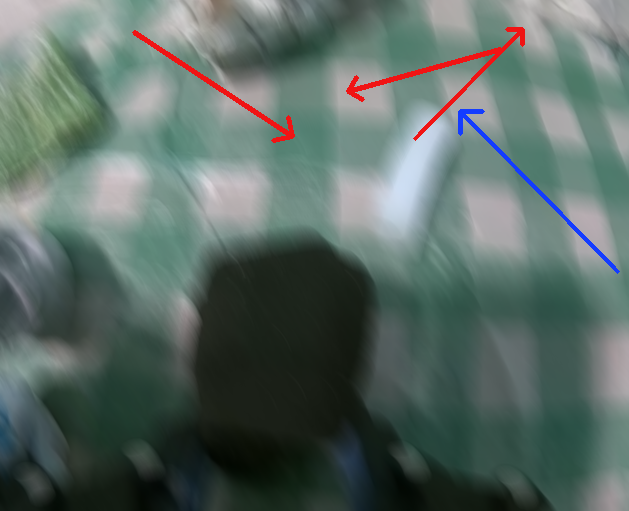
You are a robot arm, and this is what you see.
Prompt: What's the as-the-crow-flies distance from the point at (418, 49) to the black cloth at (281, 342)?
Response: 184mm

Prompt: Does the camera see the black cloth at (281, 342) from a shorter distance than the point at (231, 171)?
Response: yes

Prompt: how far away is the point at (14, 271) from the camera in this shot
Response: 99mm

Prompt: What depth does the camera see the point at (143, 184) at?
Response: 160mm

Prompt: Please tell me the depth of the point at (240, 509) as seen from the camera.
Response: 105mm

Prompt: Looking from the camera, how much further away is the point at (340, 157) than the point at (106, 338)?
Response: 32mm

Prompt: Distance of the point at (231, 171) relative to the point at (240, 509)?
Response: 139mm

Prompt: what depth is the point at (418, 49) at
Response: 184mm

